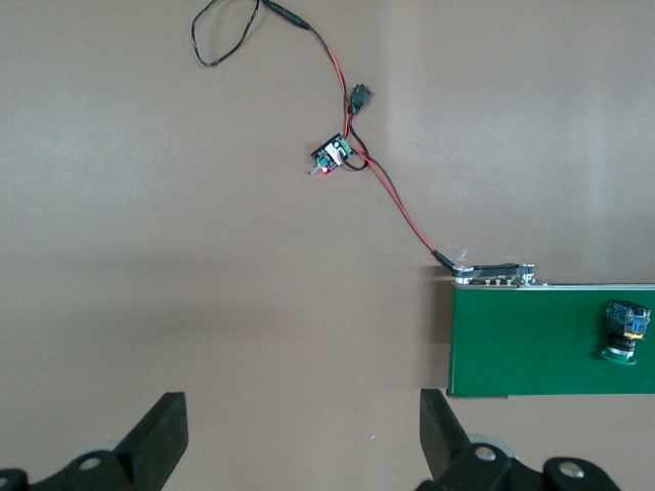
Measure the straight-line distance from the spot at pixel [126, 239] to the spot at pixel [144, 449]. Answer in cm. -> 50.6
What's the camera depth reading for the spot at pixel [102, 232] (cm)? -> 55.6
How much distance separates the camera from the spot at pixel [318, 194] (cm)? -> 56.0
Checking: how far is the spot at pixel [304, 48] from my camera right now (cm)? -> 53.3
